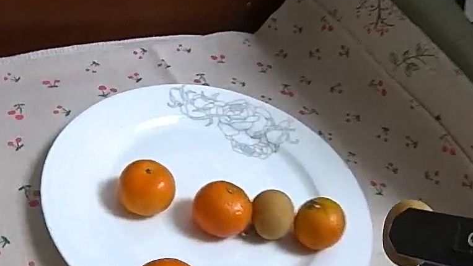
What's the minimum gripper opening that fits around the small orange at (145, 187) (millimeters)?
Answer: 32 millimeters
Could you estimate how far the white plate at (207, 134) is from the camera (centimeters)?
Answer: 32.5 centimeters
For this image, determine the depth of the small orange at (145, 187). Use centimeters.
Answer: 25.4 centimeters
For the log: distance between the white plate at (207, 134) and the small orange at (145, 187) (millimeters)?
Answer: 89 millimeters
